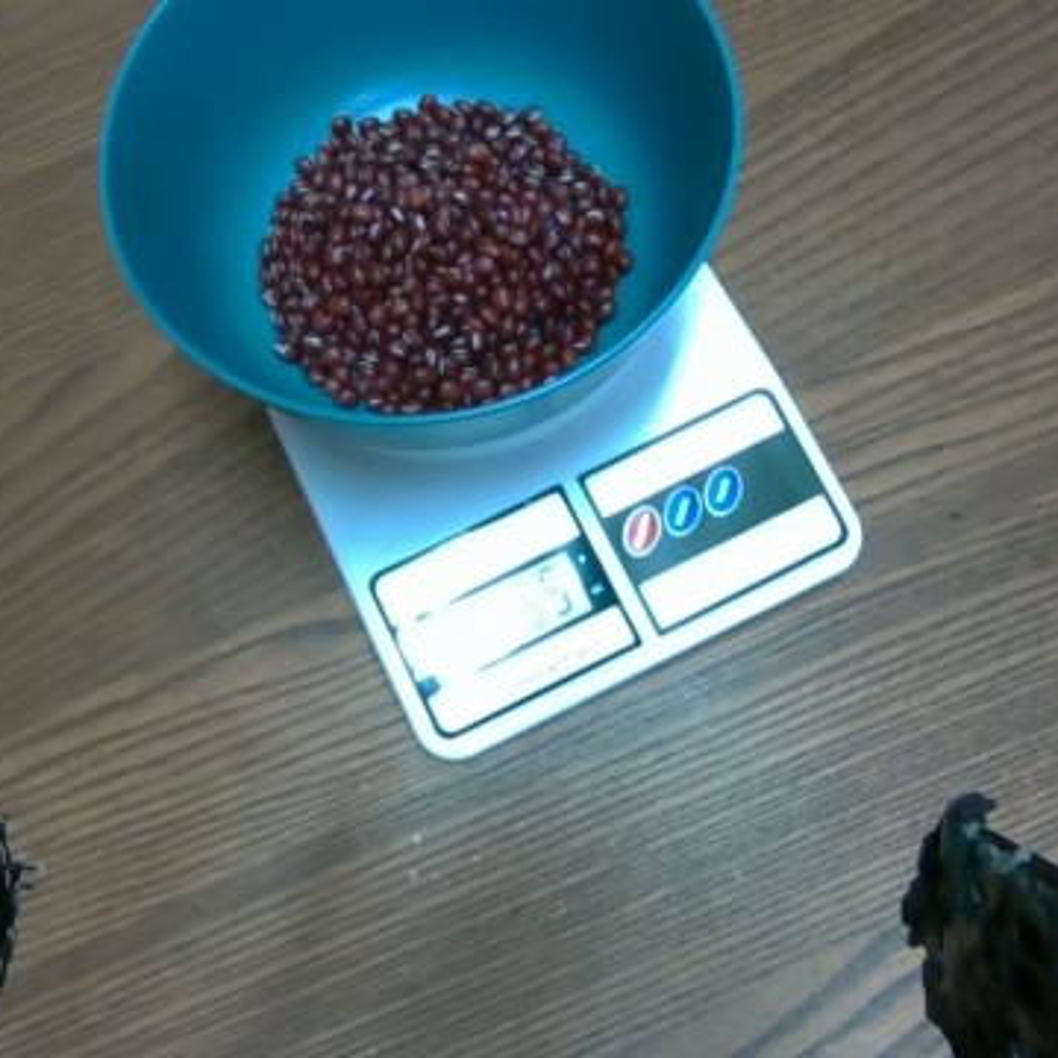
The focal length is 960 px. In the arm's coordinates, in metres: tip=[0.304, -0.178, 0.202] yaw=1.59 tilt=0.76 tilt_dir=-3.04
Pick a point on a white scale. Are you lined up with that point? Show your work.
White scale: pixel (553, 553)
Spot straight below the gripper: (519, 845)
Gap right in the image ~ 0.012 m
Gap up in the image ~ 0.086 m
Image right, in the arm's axes = (cos(yaw), sin(yaw)) = (cos(1.59), sin(1.59)) = (-0.019, 1.000)
Image up, in the arm's axes = (-sin(yaw), cos(yaw)) = (-1.000, -0.019)
Move = gap right * image right + gap up * image up = 0.012 * (-0.019, 1.000) + 0.086 * (-1.000, -0.019) = (-0.086, 0.010) m
Goal = tip + move = (0.304, -0.178) + (-0.086, 0.010) = (0.218, -0.168) m
Distance to move = sqrt((-0.086)**2 + 0.010**2) = 0.087 m
Lined up (within 0.02 m)? 0.087 >= 0.02, so no
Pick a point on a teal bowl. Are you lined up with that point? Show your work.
Teal bowl: pixel (248, 69)
Spot straight below the gripper: (519, 845)
Gap right in the image ~ -0.079 m
Gap up in the image ~ 0.220 m
Image right, in the arm's axes = (cos(yaw), sin(yaw)) = (cos(1.59), sin(1.59)) = (-0.019, 1.000)
Image up, in the arm's axes = (-sin(yaw), cos(yaw)) = (-1.000, -0.019)
Move = gap right * image right + gap up * image up = -0.079 * (-0.019, 1.000) + 0.220 * (-1.000, -0.019) = (-0.218, -0.083) m
Goal = tip + move = (0.304, -0.178) + (-0.218, -0.083) = (0.086, -0.261) m
Distance to move = sqrt((-0.218)**2 + (-0.083)**2) = 0.233 m
Lined up (within 0.02 m)? 0.233 >= 0.02, so no
